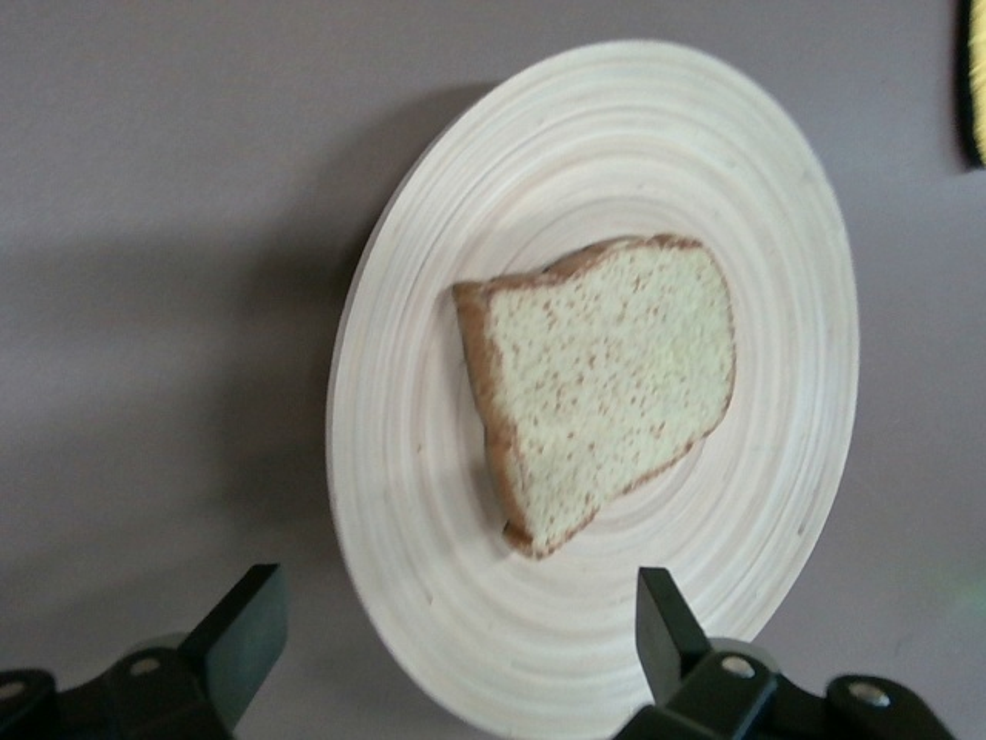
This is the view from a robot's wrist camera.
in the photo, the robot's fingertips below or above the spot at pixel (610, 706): above
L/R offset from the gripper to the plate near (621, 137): 6 centimeters right
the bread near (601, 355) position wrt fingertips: 5 centimeters right, 6 centimeters up and 10 centimeters forward
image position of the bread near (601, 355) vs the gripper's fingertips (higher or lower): higher
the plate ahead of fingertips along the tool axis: 10 centimeters
